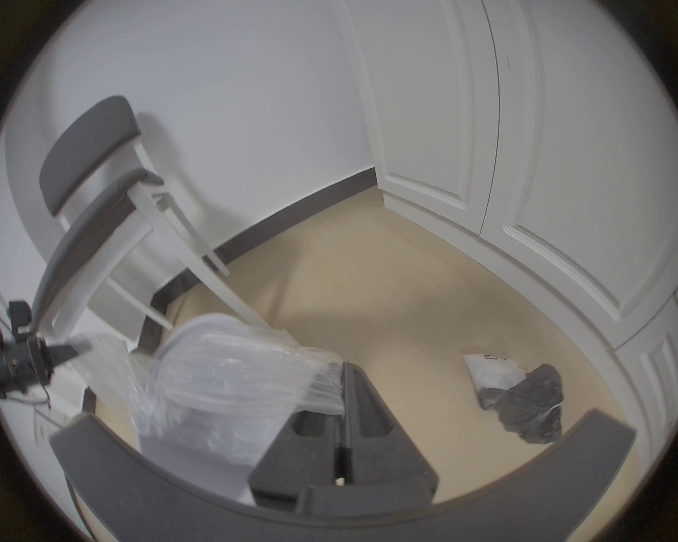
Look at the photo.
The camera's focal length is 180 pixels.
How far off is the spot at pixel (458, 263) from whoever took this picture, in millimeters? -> 429 mm
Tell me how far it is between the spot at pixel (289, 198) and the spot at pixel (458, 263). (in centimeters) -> 65.6 cm
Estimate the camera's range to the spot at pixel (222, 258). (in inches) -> 27.1 in
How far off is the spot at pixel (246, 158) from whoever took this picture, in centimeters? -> 54.3 cm
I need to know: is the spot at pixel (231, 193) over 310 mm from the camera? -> yes
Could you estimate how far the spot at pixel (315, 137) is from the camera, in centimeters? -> 60.5 cm
